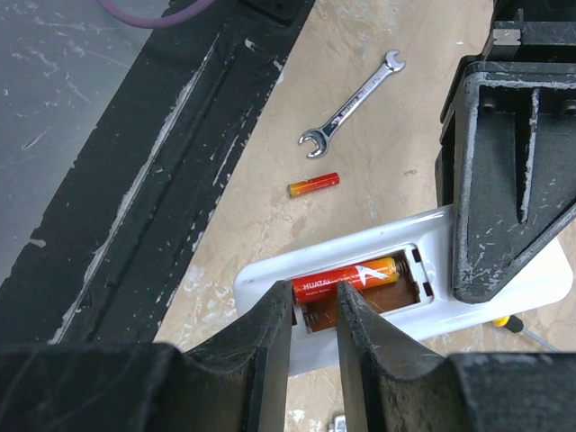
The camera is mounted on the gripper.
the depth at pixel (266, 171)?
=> roughly 327 mm
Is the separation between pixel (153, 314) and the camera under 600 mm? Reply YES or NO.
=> YES
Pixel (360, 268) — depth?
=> roughly 152 mm
